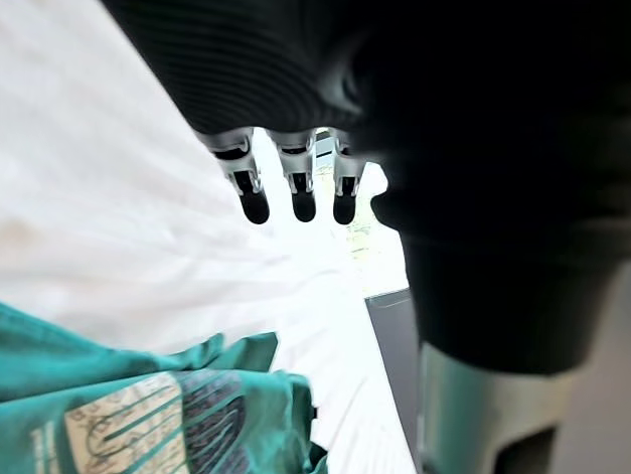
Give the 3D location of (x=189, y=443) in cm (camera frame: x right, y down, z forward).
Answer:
(-7.5, 12.3, 17.9)

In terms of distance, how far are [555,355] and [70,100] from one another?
244 millimetres

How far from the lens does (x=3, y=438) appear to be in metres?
0.106

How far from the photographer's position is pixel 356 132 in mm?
66

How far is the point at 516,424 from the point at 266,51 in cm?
10.4

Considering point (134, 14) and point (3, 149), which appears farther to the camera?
point (3, 149)

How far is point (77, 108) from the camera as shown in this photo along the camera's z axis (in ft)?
0.591

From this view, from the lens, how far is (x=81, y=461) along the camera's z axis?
126 mm

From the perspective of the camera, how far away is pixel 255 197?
0.179 meters

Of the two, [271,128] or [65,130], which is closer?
[271,128]

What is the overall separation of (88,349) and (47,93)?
0.442 feet

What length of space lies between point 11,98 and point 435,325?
0.208 m

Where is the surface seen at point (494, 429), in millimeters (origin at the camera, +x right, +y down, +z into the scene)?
(45, 49, 74)

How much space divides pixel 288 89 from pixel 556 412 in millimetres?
101

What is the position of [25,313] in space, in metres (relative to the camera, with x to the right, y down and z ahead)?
(-0.123, 0.033, 0.131)

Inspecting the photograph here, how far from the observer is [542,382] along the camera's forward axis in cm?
6.9

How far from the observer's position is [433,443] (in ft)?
0.282

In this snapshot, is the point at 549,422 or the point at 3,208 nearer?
the point at 549,422

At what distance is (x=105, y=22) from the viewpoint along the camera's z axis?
8.43 inches

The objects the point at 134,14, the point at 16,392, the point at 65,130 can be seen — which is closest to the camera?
the point at 134,14

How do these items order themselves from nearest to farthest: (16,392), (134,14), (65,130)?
1. (134,14)
2. (16,392)
3. (65,130)

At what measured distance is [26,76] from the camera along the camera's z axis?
6.17 inches
